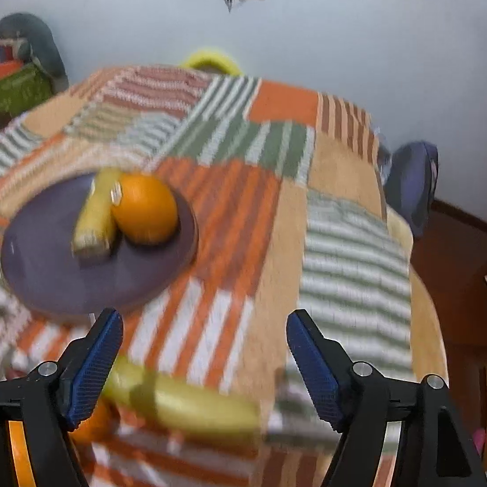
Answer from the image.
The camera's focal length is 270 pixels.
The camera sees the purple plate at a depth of 21.3 cm.
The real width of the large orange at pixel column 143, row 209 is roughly 5.7 cm.
